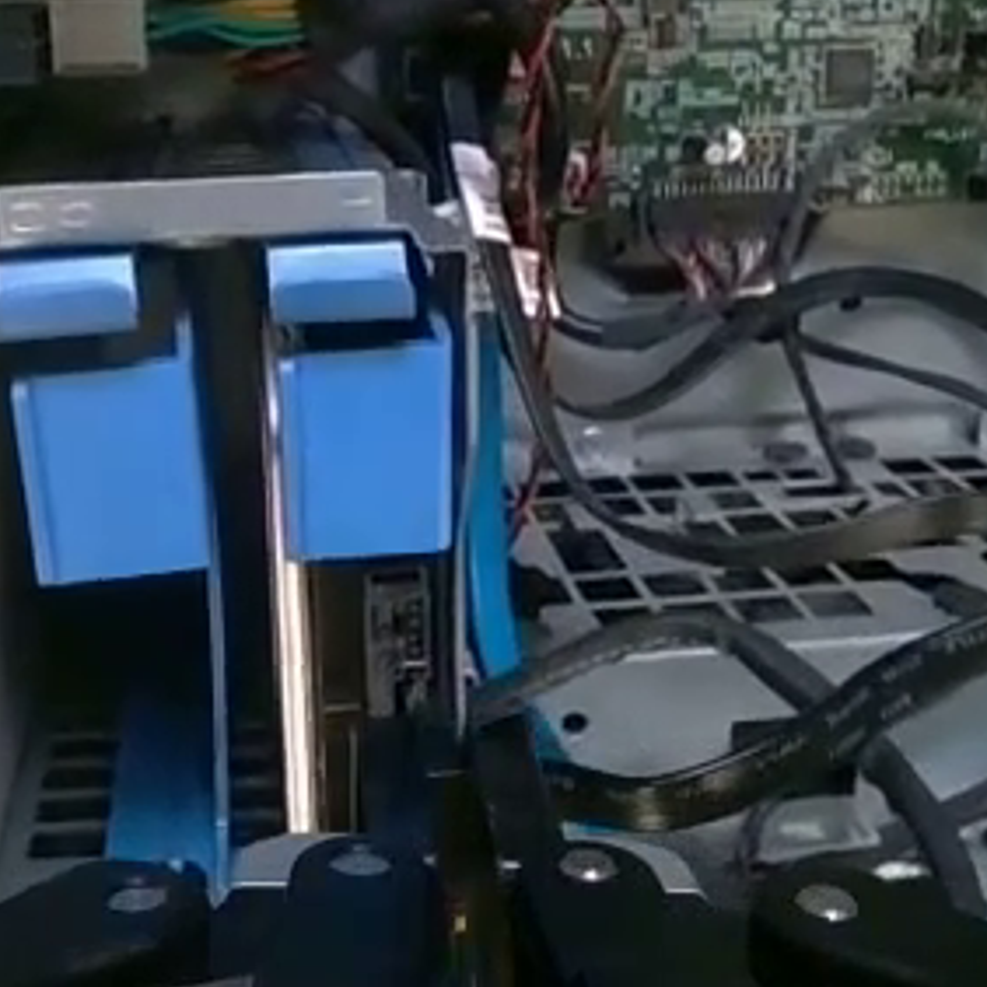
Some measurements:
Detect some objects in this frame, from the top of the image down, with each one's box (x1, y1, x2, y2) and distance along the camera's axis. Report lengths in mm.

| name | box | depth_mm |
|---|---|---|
| blue plastic drive caddy | [266, 238, 455, 564] | 164 |
| black cable | [550, 294, 721, 354] | 305 |
| blue flat cable | [466, 336, 522, 679] | 232 |

